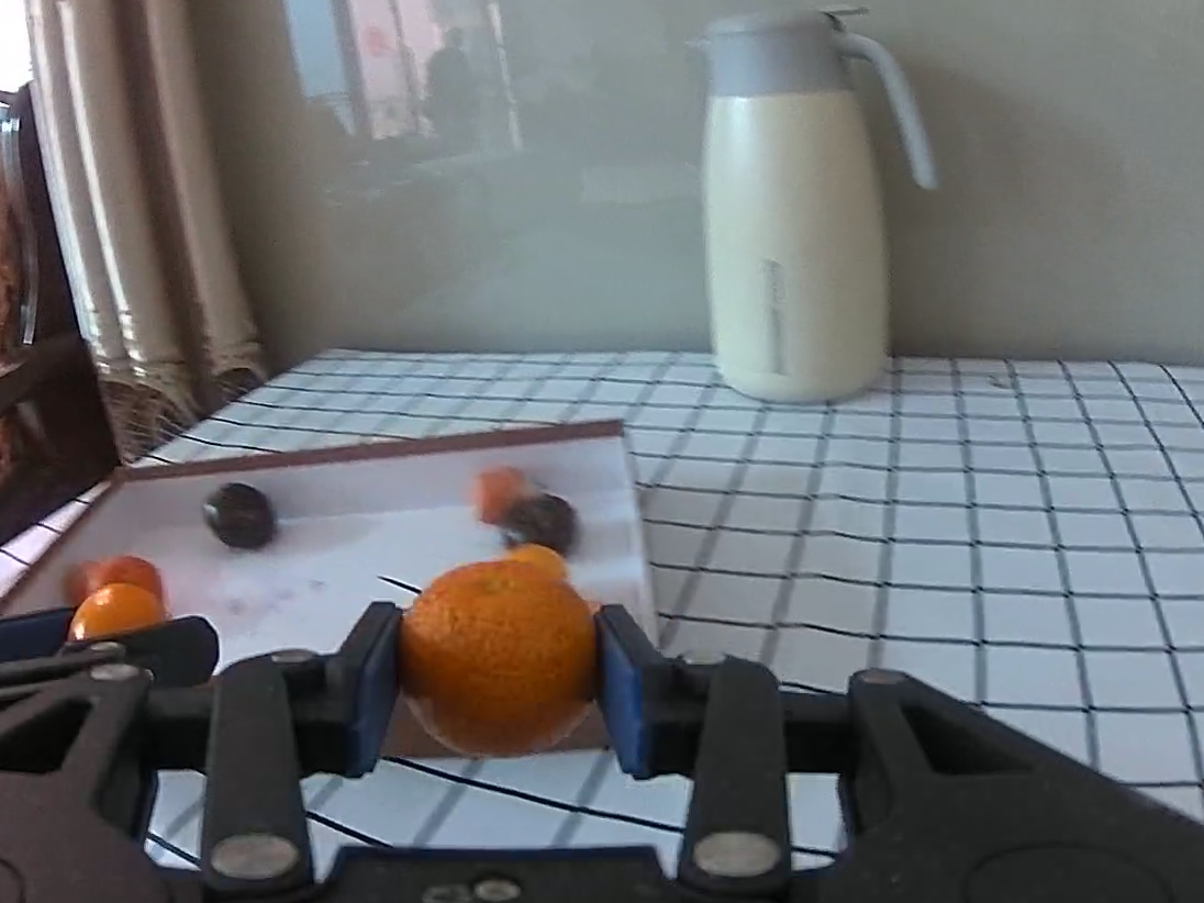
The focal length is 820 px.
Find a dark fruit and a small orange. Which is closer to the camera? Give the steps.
Dark fruit: pixel (241, 513), depth ~ 47.2 cm
Small orange: pixel (497, 656), depth ~ 12.3 cm
Comparison: 12.3 < 47.2
Answer: small orange
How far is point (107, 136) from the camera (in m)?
0.733
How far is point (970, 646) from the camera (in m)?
0.305
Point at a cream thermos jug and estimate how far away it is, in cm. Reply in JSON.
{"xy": [790, 180], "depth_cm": 49.2}
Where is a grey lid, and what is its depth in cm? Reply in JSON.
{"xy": [783, 52], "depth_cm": 46.7}
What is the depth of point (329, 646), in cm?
38.3
